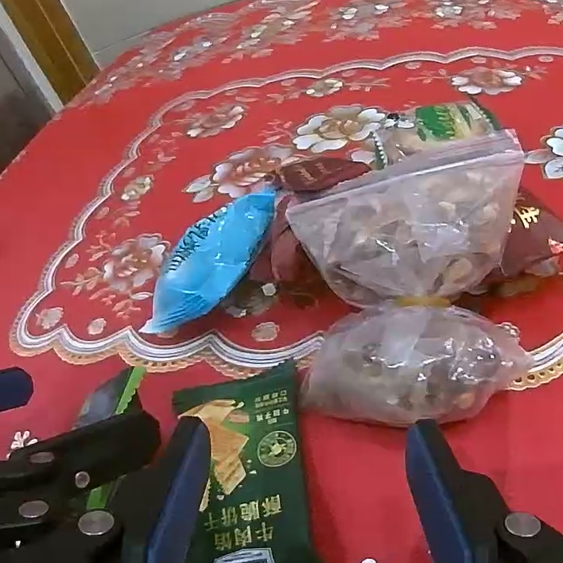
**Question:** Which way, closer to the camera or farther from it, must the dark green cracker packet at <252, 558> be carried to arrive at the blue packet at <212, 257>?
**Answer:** farther

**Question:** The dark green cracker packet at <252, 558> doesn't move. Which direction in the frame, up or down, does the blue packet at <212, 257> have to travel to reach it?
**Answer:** down

